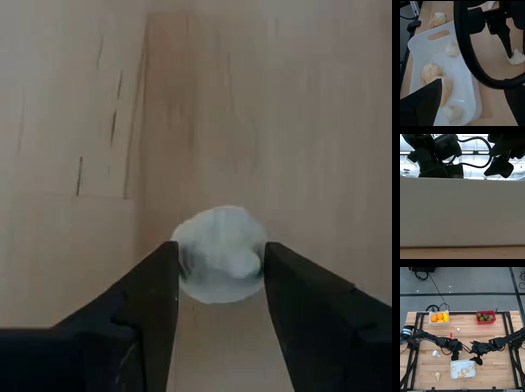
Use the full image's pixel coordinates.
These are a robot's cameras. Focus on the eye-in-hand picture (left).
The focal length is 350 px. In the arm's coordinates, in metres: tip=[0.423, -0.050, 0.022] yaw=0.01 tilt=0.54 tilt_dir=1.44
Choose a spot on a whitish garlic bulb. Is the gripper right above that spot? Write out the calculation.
Whitish garlic bulb: pixel (219, 253)
Where the gripper would land: (226, 261)
Offset right in the picture ≈ -0.002 m
Offset up in the picture ≈ 0.002 m
Picture right, in the arm's axes = (cos(yaw), sin(yaw)) = (cos(0.01), sin(0.01)) = (1.000, 0.010)
Picture up, in the arm's axes = (-sin(yaw), cos(yaw)) = (-0.010, 1.000)
Move = offset right × picture right + offset up × picture up = -0.002 × (1.000, 0.010) + 0.002 × (-0.010, 1.000) = (-0.002, 0.002) m
Goal = tip + move = (0.423, -0.050) + (-0.002, 0.002) = (0.421, -0.048) m
Length of the move = √((-0.002)² + 0.002²) = 0.003 m
Lined up (within 0.02 m)? 0.003 < 0.02, so yes
